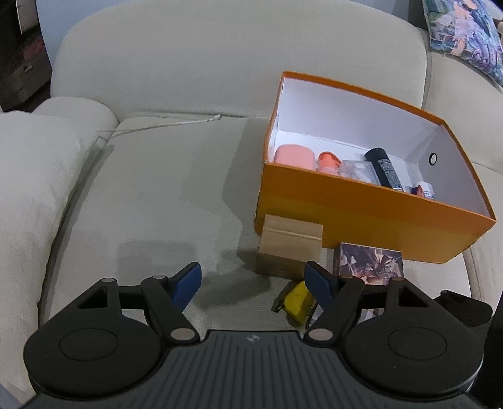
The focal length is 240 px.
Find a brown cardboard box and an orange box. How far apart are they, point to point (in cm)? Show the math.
Brown cardboard box: at (289, 242), depth ~ 21.9 cm
Orange box: at (318, 114), depth ~ 35.3 cm
Difference in the image plane ~ 20.2 cm
Depth difference = 35.3 - 21.9 = 13.4 cm
Straight-line distance = sqrt(difference in the image plane**2 + depth difference**2) = sqrt(20.2**2 + 13.4**2) = 24.2 cm
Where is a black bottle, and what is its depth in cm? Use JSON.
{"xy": [383, 166], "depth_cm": 31.8}
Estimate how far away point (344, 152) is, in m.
0.377
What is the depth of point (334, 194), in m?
0.196
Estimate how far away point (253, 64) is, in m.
0.402
